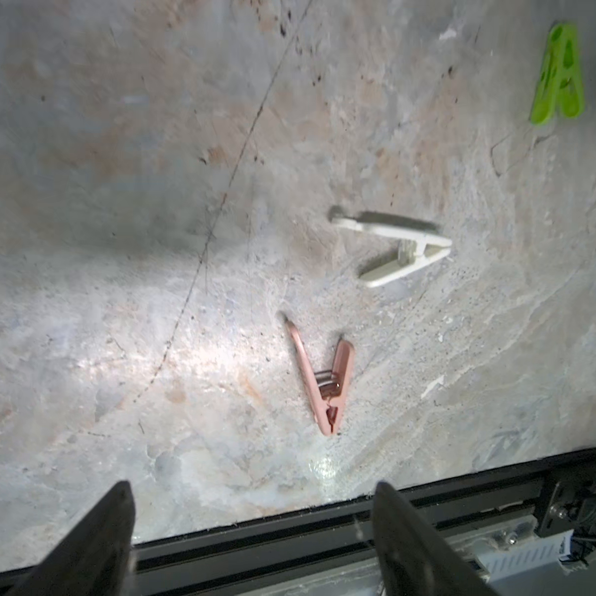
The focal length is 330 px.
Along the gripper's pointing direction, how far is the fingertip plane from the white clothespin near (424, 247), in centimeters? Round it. about 14 centimeters
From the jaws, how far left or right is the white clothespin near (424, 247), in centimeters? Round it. 10 centimeters right
